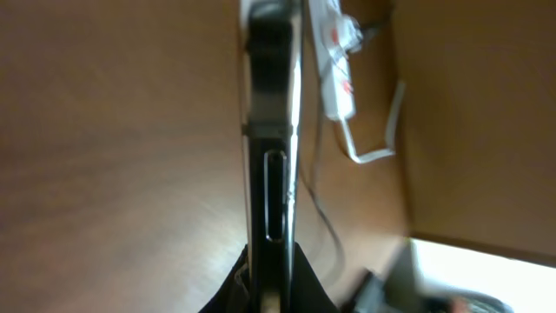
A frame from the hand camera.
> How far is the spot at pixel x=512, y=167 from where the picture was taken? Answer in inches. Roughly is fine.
25 inches
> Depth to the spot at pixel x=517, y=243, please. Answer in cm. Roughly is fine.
67 centimeters
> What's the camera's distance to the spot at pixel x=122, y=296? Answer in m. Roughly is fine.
0.22 meters
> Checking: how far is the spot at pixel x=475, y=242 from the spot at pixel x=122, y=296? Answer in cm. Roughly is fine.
82 centimeters
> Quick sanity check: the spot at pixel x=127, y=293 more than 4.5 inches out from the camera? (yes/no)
yes
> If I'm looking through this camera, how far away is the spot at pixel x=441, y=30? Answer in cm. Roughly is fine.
66 centimeters
